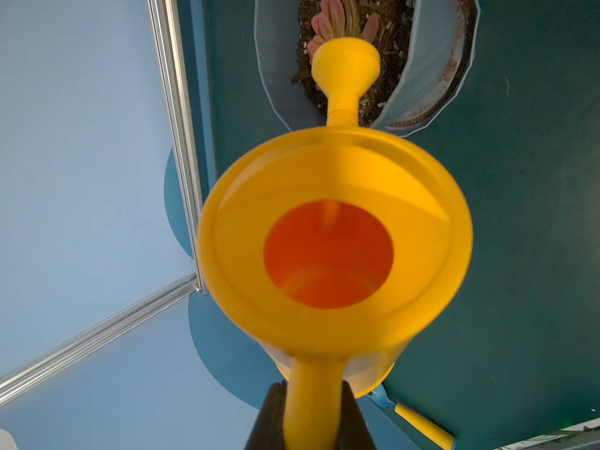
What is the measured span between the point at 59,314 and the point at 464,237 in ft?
2.427

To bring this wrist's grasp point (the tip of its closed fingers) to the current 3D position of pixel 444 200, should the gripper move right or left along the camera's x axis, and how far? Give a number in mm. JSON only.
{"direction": "right", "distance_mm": 40}

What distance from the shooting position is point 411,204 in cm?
7.9

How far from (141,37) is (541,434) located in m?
0.762

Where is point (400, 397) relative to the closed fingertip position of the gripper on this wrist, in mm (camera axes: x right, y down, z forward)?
(196, 265, 378)

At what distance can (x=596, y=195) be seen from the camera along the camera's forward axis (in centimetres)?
19.8

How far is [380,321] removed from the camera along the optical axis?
6.3 cm

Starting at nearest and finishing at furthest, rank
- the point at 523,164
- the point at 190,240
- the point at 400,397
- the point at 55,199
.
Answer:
the point at 523,164, the point at 55,199, the point at 400,397, the point at 190,240

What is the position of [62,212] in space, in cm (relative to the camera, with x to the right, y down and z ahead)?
(-40.1, -1.9, 45.4)

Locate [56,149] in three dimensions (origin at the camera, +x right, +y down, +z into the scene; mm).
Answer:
(-359, -104, 405)

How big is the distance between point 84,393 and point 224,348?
0.940ft

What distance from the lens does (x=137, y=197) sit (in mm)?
534

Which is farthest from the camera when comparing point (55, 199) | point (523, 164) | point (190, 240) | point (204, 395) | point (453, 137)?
point (190, 240)

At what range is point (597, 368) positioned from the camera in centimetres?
23.3

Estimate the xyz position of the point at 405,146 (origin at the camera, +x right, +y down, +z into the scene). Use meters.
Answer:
(0.037, -0.025, 0.088)

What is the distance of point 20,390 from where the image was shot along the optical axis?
0.522 metres

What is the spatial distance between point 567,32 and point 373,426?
63.4 cm

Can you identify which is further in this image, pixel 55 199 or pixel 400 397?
pixel 400 397

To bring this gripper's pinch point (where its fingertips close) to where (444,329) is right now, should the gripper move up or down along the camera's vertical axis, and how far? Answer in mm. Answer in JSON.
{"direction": "down", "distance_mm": 85}

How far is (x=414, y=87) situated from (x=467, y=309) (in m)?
0.272

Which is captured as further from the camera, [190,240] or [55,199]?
[190,240]

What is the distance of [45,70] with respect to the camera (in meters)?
0.355

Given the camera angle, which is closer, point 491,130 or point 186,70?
point 491,130

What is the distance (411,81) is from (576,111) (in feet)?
0.492

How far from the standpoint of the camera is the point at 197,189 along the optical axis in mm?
556

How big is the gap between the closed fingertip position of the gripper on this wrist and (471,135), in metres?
0.264

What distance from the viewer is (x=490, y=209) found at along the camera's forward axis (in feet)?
0.834
